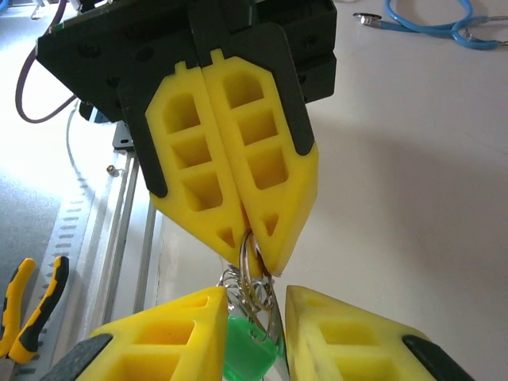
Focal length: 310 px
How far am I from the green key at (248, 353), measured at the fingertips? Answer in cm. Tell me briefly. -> The Euclidean distance from the gripper fingertips to the green key at (248, 353) is 2.0 centimeters.
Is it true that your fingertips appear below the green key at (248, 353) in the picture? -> No.
